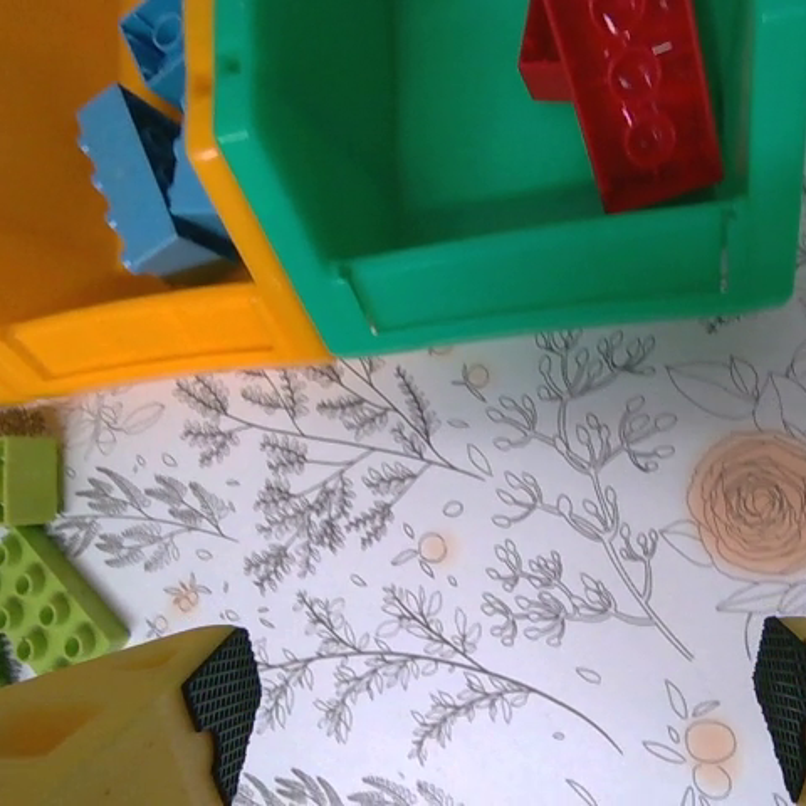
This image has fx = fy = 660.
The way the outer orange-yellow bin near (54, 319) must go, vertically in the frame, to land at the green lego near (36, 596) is down.
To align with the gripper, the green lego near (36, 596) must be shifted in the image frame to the right.
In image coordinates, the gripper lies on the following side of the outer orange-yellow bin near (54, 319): right.
